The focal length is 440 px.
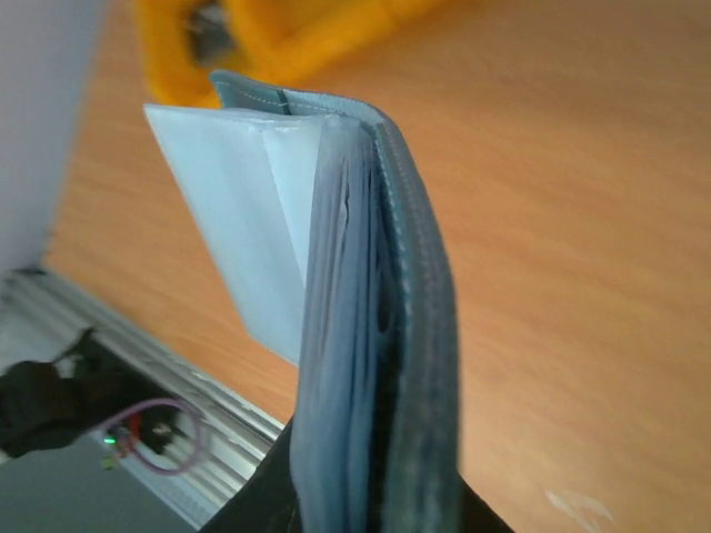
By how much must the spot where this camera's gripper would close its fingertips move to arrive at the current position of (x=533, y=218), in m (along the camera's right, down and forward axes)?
(0.141, -0.069, 0.245)

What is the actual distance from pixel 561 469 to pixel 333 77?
39.0 cm

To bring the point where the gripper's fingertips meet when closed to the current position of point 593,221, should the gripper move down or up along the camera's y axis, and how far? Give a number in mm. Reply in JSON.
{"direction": "up", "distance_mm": 65}

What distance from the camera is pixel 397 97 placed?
390 millimetres

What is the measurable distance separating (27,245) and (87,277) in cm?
15.7

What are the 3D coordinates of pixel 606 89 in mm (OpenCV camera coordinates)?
(187, -128, 319)

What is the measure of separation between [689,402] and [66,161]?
741mm

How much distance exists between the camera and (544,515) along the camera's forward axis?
1.106ft

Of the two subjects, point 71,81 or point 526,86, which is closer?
point 526,86

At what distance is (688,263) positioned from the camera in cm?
29.8

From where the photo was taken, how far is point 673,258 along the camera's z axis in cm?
30.1

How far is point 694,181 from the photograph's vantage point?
296 mm

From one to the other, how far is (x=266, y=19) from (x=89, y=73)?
31.1 cm

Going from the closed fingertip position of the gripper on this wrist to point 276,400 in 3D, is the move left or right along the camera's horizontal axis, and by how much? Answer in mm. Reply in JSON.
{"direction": "left", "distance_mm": 79}

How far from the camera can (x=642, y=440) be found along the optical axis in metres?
0.31

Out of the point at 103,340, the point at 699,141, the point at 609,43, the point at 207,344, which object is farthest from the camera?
the point at 103,340

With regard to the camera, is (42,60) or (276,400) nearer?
(276,400)

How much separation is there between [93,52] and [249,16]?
12.36 inches

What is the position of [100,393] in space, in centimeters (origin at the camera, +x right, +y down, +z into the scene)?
(-28.6, 14.8, 49.2)

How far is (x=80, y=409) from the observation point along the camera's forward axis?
464 mm

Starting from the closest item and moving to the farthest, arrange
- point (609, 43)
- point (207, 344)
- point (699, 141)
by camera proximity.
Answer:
1. point (699, 141)
2. point (609, 43)
3. point (207, 344)

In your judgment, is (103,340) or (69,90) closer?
(103,340)

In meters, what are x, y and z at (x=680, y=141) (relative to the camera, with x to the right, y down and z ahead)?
(0.227, -0.084, 0.300)

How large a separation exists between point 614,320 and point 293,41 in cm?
35.0

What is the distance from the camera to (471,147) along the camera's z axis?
36.1 cm

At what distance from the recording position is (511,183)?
0.35 meters

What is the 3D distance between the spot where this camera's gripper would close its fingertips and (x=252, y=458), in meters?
0.42
